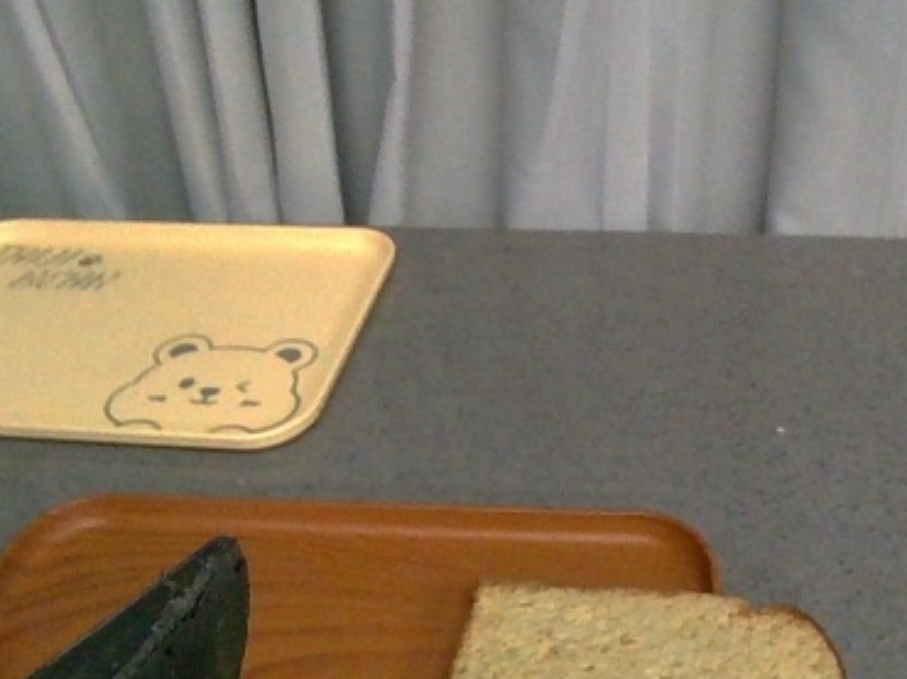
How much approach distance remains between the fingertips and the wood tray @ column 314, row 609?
223 mm.
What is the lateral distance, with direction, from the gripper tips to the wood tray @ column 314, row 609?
Left: 117 mm.
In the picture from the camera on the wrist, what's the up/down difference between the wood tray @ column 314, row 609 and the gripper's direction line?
Down: 230 mm.
